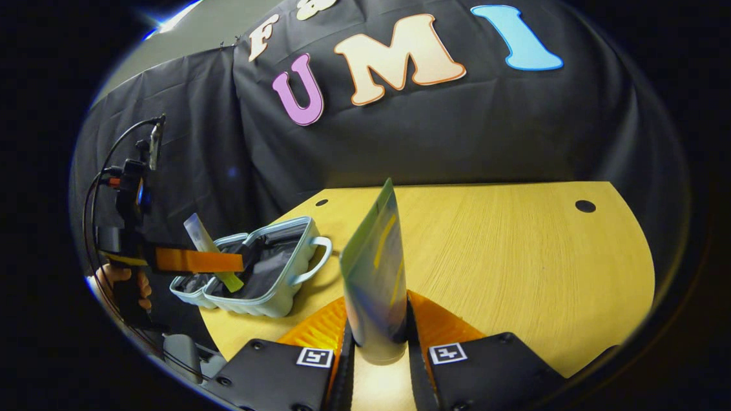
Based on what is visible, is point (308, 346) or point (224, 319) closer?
point (308, 346)

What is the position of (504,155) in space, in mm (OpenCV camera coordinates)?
(380, -157, 465)

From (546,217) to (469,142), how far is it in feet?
1.02

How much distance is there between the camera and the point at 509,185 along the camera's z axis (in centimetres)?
47.7

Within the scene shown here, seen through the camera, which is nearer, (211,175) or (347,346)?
(347,346)

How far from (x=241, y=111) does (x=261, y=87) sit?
0.835 feet

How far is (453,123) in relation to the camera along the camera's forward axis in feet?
1.62

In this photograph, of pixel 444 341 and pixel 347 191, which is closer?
pixel 444 341

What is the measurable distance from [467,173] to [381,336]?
0.59 m

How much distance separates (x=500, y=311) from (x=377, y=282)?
234 mm

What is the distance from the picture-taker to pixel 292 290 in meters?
0.35

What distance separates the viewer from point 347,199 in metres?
0.77

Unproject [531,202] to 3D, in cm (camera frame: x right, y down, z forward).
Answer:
(38.4, -0.8, 36.7)

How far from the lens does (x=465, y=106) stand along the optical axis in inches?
17.49

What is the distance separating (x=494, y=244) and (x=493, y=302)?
0.14m

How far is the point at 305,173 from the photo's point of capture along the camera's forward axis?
924 mm

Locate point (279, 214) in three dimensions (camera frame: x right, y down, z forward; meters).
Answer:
(-0.508, 0.061, 1.157)

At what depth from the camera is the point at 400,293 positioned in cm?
9.3

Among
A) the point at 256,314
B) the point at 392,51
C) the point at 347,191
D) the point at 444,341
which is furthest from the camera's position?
the point at 347,191

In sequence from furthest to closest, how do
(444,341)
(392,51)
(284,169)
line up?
(284,169) → (392,51) → (444,341)

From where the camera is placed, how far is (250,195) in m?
1.06

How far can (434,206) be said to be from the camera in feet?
1.69

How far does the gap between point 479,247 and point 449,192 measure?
27.3cm
